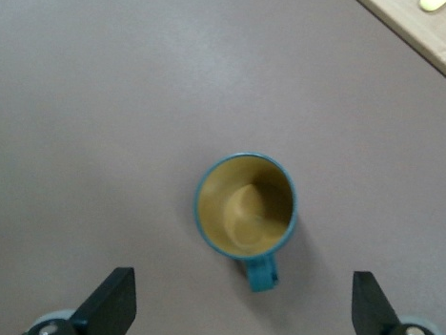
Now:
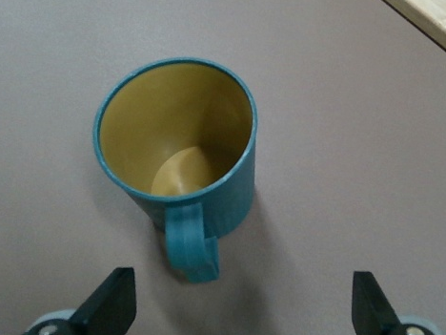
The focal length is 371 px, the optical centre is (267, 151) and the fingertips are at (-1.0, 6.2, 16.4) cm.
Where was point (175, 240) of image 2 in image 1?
[253, 279]
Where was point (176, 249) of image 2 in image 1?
[254, 284]
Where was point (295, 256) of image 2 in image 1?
[329, 260]
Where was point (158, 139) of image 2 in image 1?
[226, 190]
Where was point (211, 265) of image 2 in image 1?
[274, 281]
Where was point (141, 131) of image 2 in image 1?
[216, 193]
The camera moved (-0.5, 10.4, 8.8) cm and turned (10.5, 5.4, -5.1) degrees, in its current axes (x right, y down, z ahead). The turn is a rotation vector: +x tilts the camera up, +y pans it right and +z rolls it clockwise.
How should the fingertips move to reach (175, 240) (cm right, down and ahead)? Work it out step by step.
Match in image 1: (253, 279)
Lens distortion: small
Without the rotation = (253, 279) rotated by (-10.5, -5.4, 5.1) degrees = (199, 359)
Parallax in y = 359 - 240 = 119 px
Pixels from centre = 359 - 151 = 208 px
Depth = (focal length * move down - pixels from centre * move ahead) / parallax = (371 * 10.4 - 208 * 8.8) / 119 = (3858.4 - 1830.4) / 119 = 2028 / 119 = 17.0 cm
Right of the camera = (x - centre x) * depth / focal length = (175 - 267) * 17.0 / 371 = -4.2 cm
Down from the camera = (y - centre y) * depth / focal length = (240 - 151) * 17.0 / 371 = 4.1 cm
Offset = (right, down, depth) - fingertips = (-4.2, 4.1, 17.0) - (-1.0, 6.2, 16.4) = (-3.2, -2.1, 0.6) cm
Between the fingers? no
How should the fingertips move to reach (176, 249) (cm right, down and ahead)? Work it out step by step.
Match in image 1: (254, 284)
Lens distortion: small
Without the rotation = (254, 284) rotated by (-10.5, -5.4, 5.1) degrees = (200, 365)
Parallax in y = 365 - 249 = 116 px
Pixels from centre = 365 - 151 = 214 px
Depth = (focal length * move down - pixels from centre * move ahead) / parallax = (371 * 10.4 - 214 * 8.8) / 116 = (3858.4 - 1883.2) / 116 = 1975.2 / 116 = 17.0 cm
Right of the camera = (x - centre x) * depth / focal length = (176 - 267) * 17.0 / 371 = -4.2 cm
Down from the camera = (y - centre y) * depth / focal length = (249 - 151) * 17.0 / 371 = 4.5 cm
Offset = (right, down, depth) - fingertips = (-4.2, 4.5, 17.0) - (-1.0, 6.2, 16.4) = (-3.2, -1.7, 0.6) cm
Between the fingers? maybe
